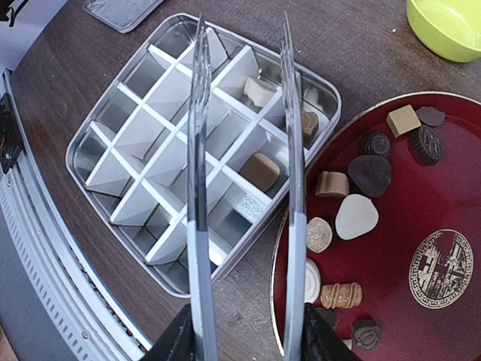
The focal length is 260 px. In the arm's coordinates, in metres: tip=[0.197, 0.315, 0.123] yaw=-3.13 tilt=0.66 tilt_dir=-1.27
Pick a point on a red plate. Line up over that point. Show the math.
Red plate: pixel (426, 199)
Where the gripper would land: (273, 278)
Offset right in the picture ≈ 0.132 m
Offset up in the picture ≈ 0.051 m
Picture right, in the arm's axes = (cos(yaw), sin(yaw)) = (cos(-3.13), sin(-3.13)) = (-1.000, -0.012)
Picture up, in the arm's axes = (-sin(yaw), cos(yaw)) = (0.012, -1.000)
Move = offset right × picture right + offset up × picture up = 0.132 × (-1.000, -0.012) + 0.051 × (0.012, -1.000) = (-0.131, -0.053) m
New position = tip + move = (0.197, 0.315) + (-0.131, -0.053) = (0.066, 0.262) m
Distance to move = √((-0.131)² + (-0.053)²) = 0.141 m
Lined up before the move (within 0.02 m)? 0.141 ≥ 0.02, so no
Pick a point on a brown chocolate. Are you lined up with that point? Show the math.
Brown chocolate: pixel (374, 143)
Where the gripper would land: (273, 278)
Offset right in the picture ≈ 0.082 m
Offset up in the picture ≈ 0.096 m
Picture right, in the arm's axes = (cos(yaw), sin(yaw)) = (cos(-3.13), sin(-3.13)) = (-1.000, -0.012)
Picture up, in the arm's axes = (-sin(yaw), cos(yaw)) = (0.012, -1.000)
Move = offset right × picture right + offset up × picture up = 0.082 × (-1.000, -0.012) + 0.096 × (0.012, -1.000) = (-0.081, -0.097) m
New position = tip + move = (0.197, 0.315) + (-0.081, -0.097) = (0.116, 0.218) m
Distance to move = √((-0.081)² + (-0.097)²) = 0.126 m
Lined up (within 0.02 m)? 0.126 ≥ 0.02, so no
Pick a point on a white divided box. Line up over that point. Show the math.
White divided box: pixel (128, 158)
Where the gripper would land: (273, 278)
Offset right in the picture ≈ -0.116 m
Offset up in the picture ≈ 0.094 m
Picture right, in the arm's axes = (cos(yaw), sin(yaw)) = (cos(-3.13), sin(-3.13)) = (-1.000, -0.012)
Picture up, in the arm's axes = (-sin(yaw), cos(yaw)) = (0.012, -1.000)
Move = offset right × picture right + offset up × picture up = -0.116 × (-1.000, -0.012) + 0.094 × (0.012, -1.000) = (0.117, -0.093) m
New position = tip + move = (0.197, 0.315) + (0.117, -0.093) = (0.314, 0.222) m
Distance to move = √(0.117² + (-0.093)²) = 0.149 m
Lined up before the move (within 0.02 m)? 0.149 ≥ 0.02, so no
